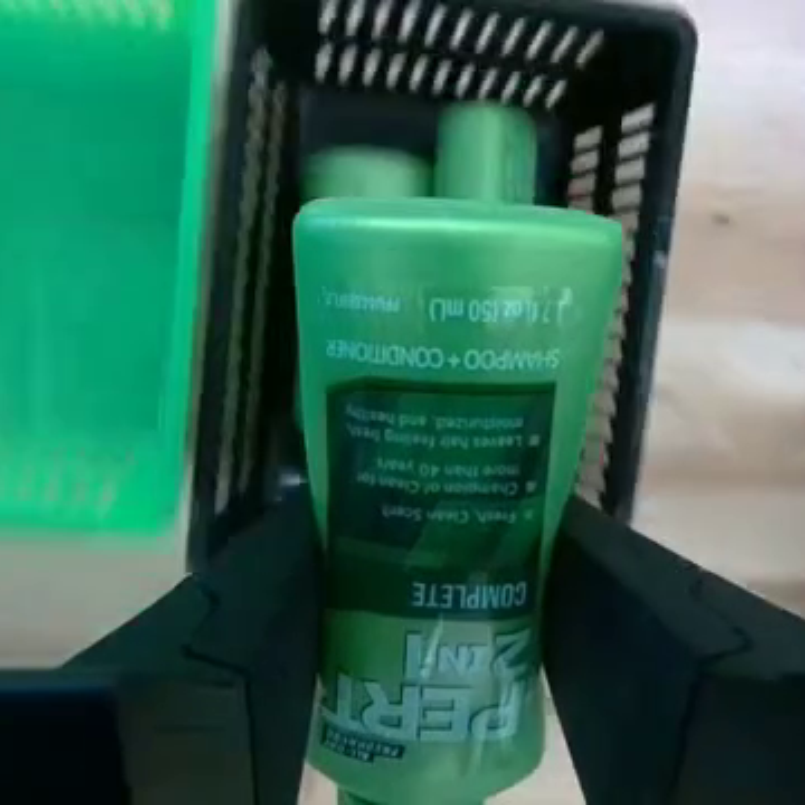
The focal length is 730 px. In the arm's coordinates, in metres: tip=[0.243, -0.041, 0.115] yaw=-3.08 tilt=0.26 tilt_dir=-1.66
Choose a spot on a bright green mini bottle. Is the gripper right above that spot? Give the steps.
Bright green mini bottle: pixel (437, 450)
Where the gripper would land: (437, 525)
Gap right in the picture: about -0.004 m
Gap up in the picture: about 0.016 m
Picture right, in the arm's axes = (cos(yaw), sin(yaw)) = (cos(-3.08), sin(-3.08)) = (-0.998, -0.062)
Picture up, in the arm's axes = (-sin(yaw), cos(yaw)) = (0.062, -0.998)
Move = gap right * picture right + gap up * picture up = -0.004 * (-0.998, -0.062) + 0.016 * (0.062, -0.998) = (0.005, -0.016) m
Target = tip + move = (0.243, -0.041) + (0.005, -0.016) = (0.248, -0.057) m
Length of the move = sqrt(0.005^2 + (-0.016)^2) = 0.017 m
Lined up (within 0.02 m)? 0.017 < 0.02, so yes
